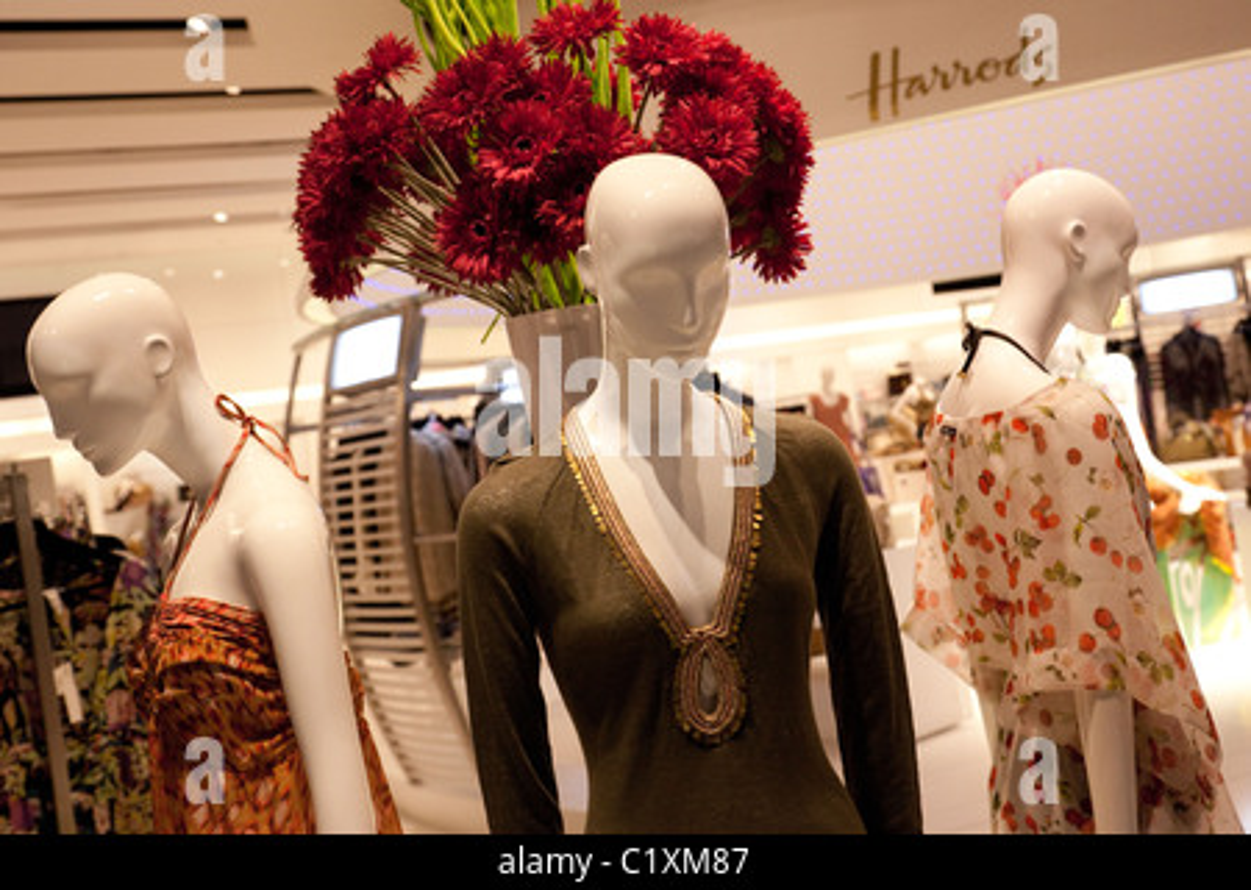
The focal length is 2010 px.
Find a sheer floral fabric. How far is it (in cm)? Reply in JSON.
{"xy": [1060, 607], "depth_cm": 267.1}
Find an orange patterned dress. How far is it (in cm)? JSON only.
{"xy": [226, 713], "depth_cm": 244.2}
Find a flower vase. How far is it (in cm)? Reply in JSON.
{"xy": [554, 365], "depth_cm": 243.4}
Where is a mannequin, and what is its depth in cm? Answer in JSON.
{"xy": [676, 571], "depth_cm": 218.8}
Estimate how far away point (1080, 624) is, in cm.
262.3
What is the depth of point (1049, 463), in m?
2.695
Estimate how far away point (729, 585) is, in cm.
218.1
